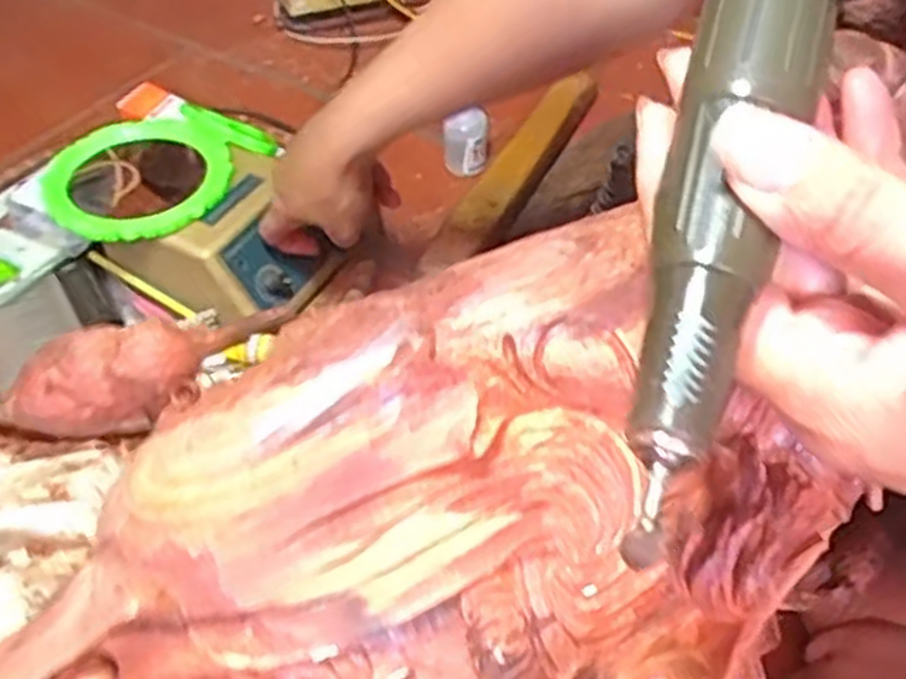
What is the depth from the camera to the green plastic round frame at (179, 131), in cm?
66.2
